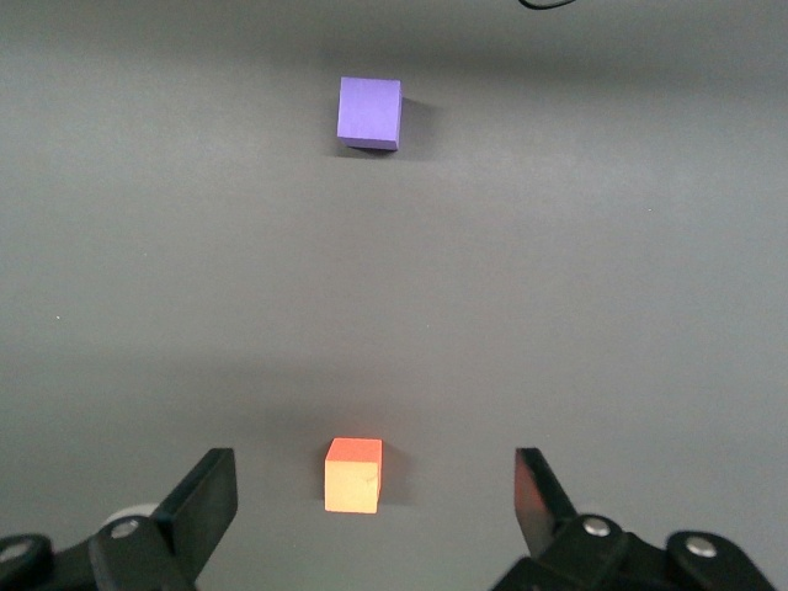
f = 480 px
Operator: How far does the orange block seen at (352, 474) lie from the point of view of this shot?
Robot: Approx. 0.540 m.
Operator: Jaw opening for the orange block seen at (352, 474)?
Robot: Approx. 0.066 m.
